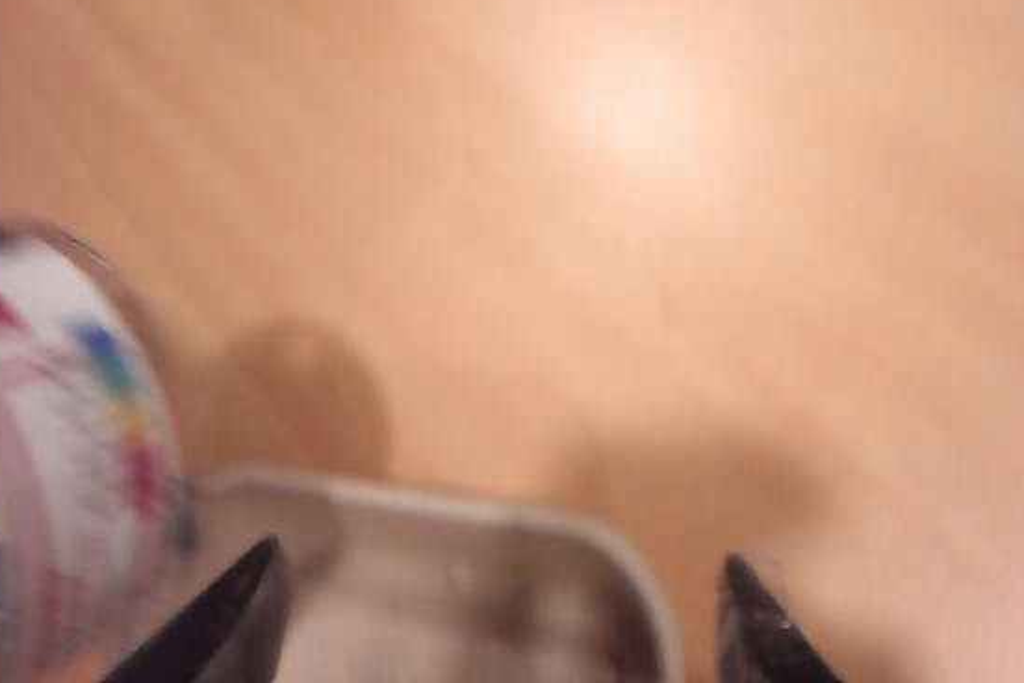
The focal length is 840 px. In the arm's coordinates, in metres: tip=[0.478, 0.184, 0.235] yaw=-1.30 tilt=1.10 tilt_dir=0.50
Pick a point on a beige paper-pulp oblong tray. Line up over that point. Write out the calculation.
Beige paper-pulp oblong tray: at (423, 589)
Going straight down, the gripper lands at: (809, 651)
Error right in the image ≈ -0.120 m
Error up in the image ≈ 0.018 m
Image right, in the arm's axes = (cos(yaw), sin(yaw)) = (cos(-1.30), sin(-1.30)) = (0.267, -0.964)
Image up, in the arm's axes = (-sin(yaw), cos(yaw)) = (0.964, 0.267)
Move = error right × image right + error up × image up = -0.120 × (0.267, -0.964) + 0.018 × (0.964, 0.267) = (-0.015, 0.120) m
Target = tip + move = (0.478, 0.184) + (-0.015, 0.120) = (0.463, 0.304) m
Length of the move = √((-0.015)² + 0.120²) = 0.121 m
Lined up before moving (within 0.02 m)? 0.121 ≥ 0.02, so no
